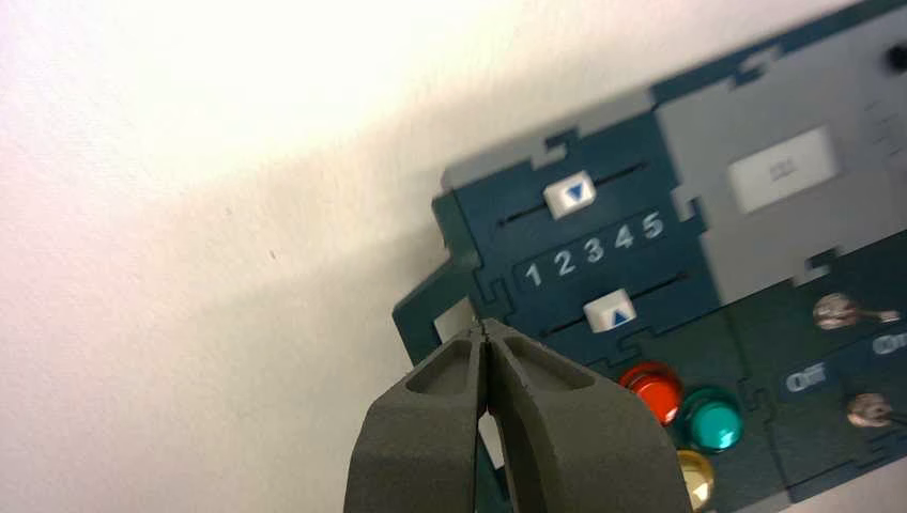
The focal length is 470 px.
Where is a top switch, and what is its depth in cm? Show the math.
Location: (568, 192)
Opposite edges: (548, 204), (593, 184)
Size in the image = √((593 - 548)² + (204 - 184)²) = 49 px
Actual size ≈ 2.1 cm
Distance = focal length · actual size / size in the image = 470 · 2.1 / 49 = 20.1 cm
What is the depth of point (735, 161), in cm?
21.6
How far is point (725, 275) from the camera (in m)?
0.219
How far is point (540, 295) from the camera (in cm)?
21.4
